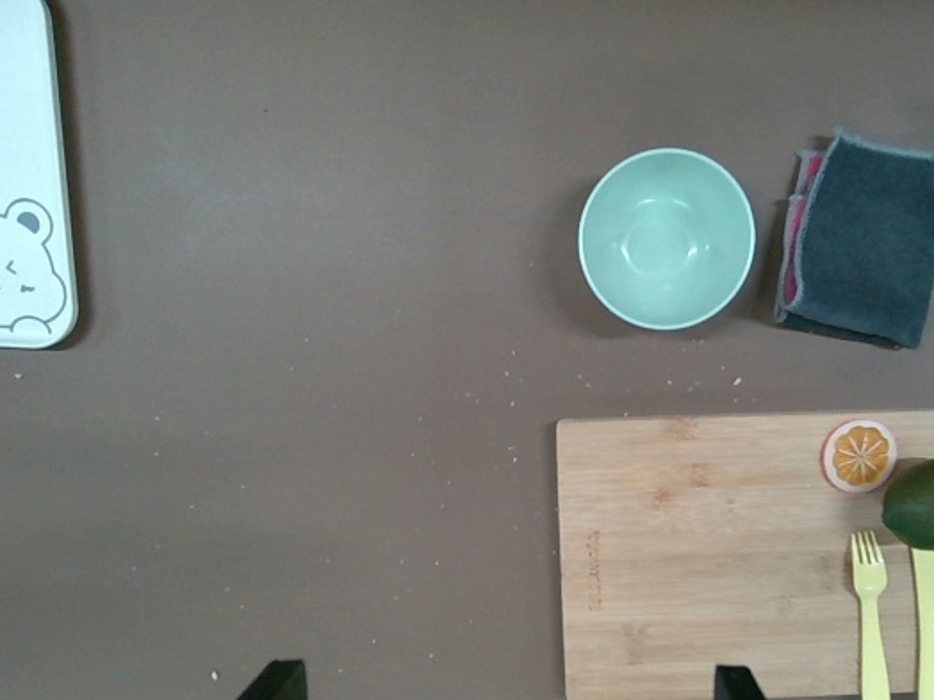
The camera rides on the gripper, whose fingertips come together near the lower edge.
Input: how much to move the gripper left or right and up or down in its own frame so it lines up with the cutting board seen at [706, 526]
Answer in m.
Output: Right 0.128 m, down 0.059 m.
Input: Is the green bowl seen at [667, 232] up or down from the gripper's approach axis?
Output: Up.
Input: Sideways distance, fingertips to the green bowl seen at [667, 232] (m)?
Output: Right 0.090 m.
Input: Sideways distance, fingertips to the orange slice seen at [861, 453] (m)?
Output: Right 0.243 m.
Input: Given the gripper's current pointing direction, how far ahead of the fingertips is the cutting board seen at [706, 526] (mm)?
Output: 373 mm.
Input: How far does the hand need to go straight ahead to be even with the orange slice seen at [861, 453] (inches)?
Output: 14.3 in.
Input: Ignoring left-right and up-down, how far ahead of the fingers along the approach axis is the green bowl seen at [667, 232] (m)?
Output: 0.357 m.
